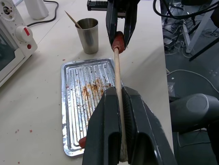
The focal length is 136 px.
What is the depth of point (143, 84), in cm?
32.4
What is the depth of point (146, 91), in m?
0.31
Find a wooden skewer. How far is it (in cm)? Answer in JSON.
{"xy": [117, 74], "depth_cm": 10.8}
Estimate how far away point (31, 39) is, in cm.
35.2
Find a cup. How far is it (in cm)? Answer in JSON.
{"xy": [87, 35], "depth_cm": 35.2}
